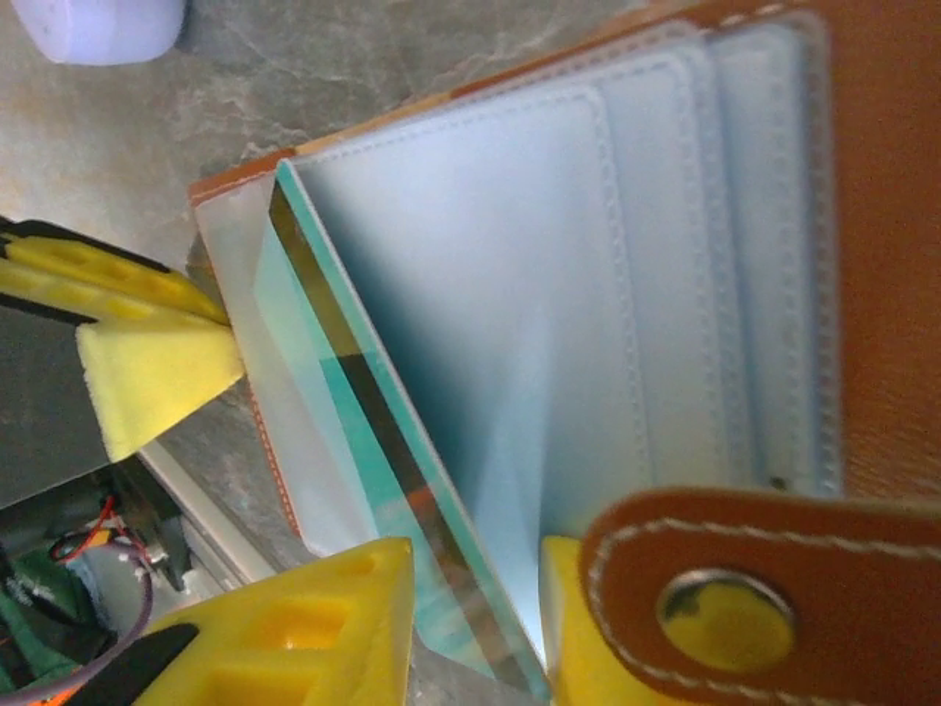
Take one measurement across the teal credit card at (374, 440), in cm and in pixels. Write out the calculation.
Physical size ≈ 9.4 cm
Endpoints: (267, 224), (493, 677)
Size in pixels = sqrt((493 - 267)^2 + (677 - 224)^2) = 506 px
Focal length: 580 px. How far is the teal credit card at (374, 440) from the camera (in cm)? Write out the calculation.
Depth = focal length * physical size / size in pixels = 580 * 9.4 / 506 = 10.8 cm
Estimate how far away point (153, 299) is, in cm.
15.3
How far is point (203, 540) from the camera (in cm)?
28.7
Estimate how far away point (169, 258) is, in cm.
18.0
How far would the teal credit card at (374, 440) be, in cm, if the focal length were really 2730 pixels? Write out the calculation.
Depth = focal length * physical size / size in pixels = 2730 * 9.4 / 506 = 50.7 cm
